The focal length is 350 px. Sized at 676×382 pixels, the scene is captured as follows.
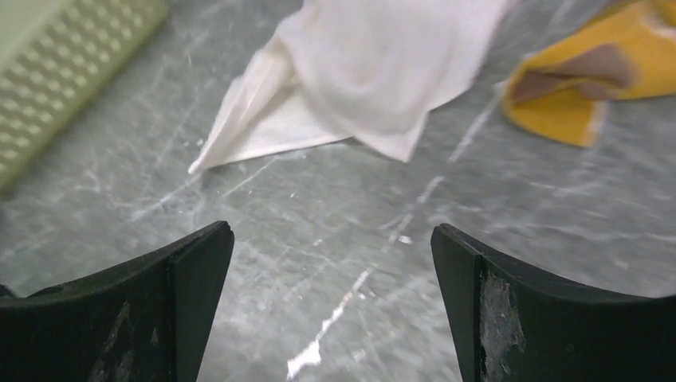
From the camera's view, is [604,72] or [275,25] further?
[275,25]

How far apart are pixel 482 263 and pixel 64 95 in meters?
0.372

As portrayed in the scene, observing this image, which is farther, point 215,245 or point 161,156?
point 161,156

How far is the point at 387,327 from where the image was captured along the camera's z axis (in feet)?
0.938

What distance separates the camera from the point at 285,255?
0.982 ft

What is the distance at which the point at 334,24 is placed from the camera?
315mm

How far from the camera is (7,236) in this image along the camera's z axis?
0.317m

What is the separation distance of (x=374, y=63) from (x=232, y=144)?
0.145 metres

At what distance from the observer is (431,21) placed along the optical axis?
1.045ft

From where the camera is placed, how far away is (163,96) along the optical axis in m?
0.327

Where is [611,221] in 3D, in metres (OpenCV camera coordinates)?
(0.224, 0.027, 0.287)

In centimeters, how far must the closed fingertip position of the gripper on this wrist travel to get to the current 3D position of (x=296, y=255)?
15.8

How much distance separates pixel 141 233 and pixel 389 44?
0.926ft

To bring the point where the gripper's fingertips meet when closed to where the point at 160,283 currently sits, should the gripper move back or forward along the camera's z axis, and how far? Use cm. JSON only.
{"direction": "back", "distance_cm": 5.7}

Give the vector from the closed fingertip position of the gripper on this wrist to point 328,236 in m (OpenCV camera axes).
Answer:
(-0.008, 0.022, 0.150)

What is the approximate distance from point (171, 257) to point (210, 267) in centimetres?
2.7

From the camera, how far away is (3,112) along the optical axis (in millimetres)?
274

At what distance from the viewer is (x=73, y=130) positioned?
32.8 centimetres

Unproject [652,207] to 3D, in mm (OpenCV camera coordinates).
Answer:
(258, 15, 286)

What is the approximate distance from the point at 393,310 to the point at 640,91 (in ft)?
0.874

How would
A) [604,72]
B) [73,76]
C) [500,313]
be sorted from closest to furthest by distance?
[500,313] → [604,72] → [73,76]

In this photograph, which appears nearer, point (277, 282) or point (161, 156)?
point (277, 282)

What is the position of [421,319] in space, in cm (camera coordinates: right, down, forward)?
(6.4, 10.8, 28.5)

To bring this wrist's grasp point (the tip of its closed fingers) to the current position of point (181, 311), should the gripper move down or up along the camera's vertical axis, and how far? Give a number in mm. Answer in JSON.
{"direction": "down", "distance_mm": 18}

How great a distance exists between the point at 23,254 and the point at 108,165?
0.111m

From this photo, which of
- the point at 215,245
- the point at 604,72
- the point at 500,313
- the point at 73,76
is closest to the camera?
the point at 500,313

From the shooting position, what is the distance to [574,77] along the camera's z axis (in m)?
0.279
